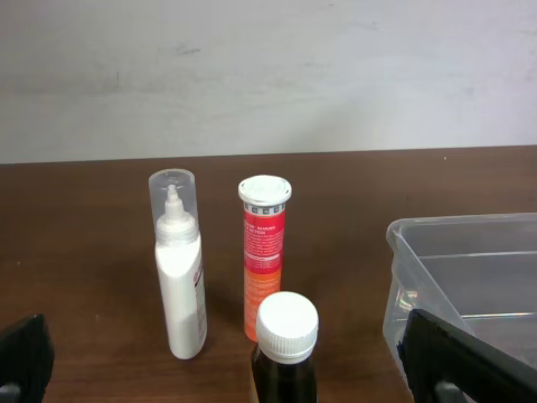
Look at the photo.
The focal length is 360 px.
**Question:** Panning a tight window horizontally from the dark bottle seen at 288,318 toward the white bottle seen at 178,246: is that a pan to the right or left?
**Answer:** left

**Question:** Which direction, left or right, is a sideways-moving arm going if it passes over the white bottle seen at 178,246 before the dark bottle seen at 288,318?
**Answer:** right

